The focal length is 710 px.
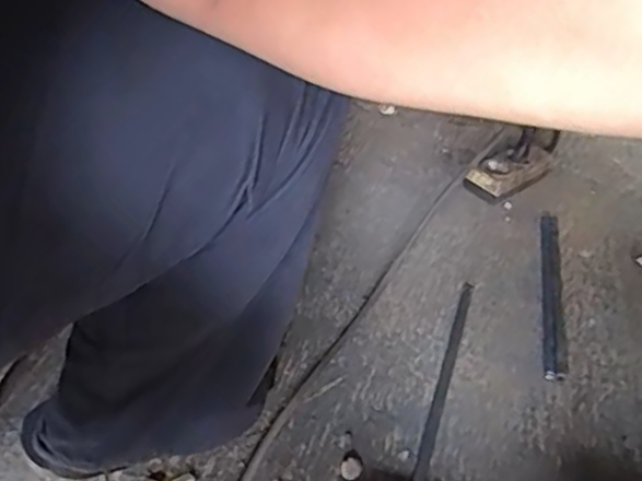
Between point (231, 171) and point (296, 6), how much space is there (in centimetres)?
11.8

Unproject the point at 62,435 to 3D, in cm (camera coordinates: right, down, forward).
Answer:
(-20.8, 15.8, 56.3)

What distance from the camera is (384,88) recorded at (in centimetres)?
28.7

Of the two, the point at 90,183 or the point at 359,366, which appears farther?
the point at 359,366

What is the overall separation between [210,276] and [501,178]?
65.1 centimetres

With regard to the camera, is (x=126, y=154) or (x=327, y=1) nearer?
(x=327, y=1)

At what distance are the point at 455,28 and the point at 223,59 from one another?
0.465 ft

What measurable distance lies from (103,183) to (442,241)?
632 millimetres

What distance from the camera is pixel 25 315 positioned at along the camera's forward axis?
1.303ft

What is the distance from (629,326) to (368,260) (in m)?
0.319

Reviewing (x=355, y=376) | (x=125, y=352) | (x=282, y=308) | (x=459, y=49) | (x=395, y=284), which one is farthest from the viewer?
(x=395, y=284)

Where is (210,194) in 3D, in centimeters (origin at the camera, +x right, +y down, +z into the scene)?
(-6.1, -2.5, 38.7)

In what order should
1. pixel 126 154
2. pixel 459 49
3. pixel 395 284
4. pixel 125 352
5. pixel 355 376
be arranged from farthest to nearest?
1. pixel 395 284
2. pixel 355 376
3. pixel 125 352
4. pixel 126 154
5. pixel 459 49

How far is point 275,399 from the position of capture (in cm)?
71.6

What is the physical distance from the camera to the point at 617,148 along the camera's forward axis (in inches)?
44.56

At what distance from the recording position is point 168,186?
384 millimetres

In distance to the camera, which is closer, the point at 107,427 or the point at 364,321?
the point at 107,427

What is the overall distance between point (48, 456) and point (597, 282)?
0.673m

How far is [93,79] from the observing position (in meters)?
0.360

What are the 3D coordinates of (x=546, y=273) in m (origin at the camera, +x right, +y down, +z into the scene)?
(0.287, 0.043, 0.908)

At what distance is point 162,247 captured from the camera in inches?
15.82

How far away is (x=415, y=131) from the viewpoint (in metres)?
1.180

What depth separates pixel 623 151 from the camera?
113.2 cm
